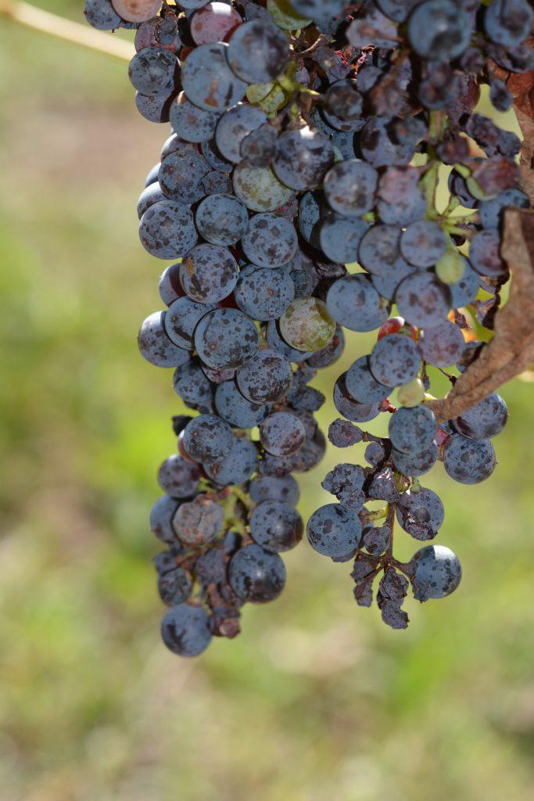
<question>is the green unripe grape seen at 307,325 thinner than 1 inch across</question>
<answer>yes</answer>
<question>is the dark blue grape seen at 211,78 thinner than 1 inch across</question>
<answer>yes</answer>
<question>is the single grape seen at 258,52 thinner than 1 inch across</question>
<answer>yes</answer>
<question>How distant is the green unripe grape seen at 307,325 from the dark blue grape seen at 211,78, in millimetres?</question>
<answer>56 millimetres</answer>
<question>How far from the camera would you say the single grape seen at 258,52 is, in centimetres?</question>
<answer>23.4 centimetres</answer>
